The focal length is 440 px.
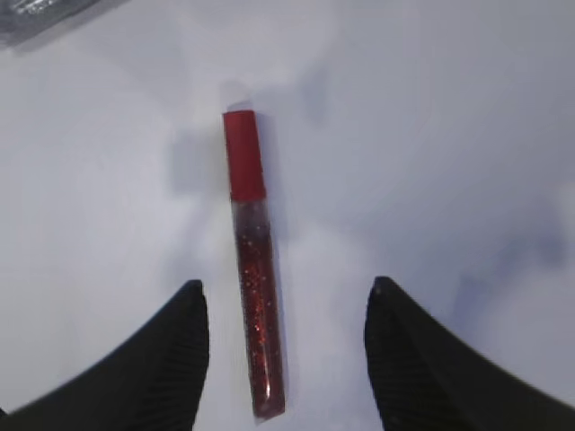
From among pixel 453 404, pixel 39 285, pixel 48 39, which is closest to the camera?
pixel 453 404

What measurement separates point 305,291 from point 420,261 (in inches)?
1.92

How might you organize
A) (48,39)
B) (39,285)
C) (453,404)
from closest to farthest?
(453,404) < (48,39) < (39,285)

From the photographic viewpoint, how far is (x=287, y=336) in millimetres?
187

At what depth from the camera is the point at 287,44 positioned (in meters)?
0.160

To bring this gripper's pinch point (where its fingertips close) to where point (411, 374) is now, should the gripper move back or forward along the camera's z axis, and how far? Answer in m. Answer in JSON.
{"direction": "back", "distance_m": 0.035}

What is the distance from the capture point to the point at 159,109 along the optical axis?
164mm

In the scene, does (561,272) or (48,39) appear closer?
(48,39)

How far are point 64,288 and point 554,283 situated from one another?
20.1 centimetres

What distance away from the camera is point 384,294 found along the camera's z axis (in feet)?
0.348

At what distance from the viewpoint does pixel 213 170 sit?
6.67 inches

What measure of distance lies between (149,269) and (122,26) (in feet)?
0.302

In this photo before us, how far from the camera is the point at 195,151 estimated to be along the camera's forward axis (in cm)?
16.8

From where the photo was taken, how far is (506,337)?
0.190 metres

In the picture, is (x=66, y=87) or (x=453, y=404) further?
(x=66, y=87)

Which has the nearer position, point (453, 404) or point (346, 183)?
point (453, 404)

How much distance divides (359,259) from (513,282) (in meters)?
0.065

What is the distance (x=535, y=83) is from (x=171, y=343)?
157 millimetres

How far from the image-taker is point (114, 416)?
0.205 ft

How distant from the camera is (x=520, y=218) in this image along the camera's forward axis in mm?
178

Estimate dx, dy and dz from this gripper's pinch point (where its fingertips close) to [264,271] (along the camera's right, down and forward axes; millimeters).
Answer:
(-9, 3, 50)

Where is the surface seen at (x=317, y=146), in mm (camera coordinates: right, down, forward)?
(11, -20, 169)

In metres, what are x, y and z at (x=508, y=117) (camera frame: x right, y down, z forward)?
(0.083, -0.031, 0.168)

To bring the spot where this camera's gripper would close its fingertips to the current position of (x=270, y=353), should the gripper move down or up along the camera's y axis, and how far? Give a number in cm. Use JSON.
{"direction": "down", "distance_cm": 3.7}

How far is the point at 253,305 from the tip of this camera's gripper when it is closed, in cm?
5.6

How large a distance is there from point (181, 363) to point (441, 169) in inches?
4.85

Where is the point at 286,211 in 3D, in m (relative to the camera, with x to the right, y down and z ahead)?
(-0.001, 0.005, 0.174)
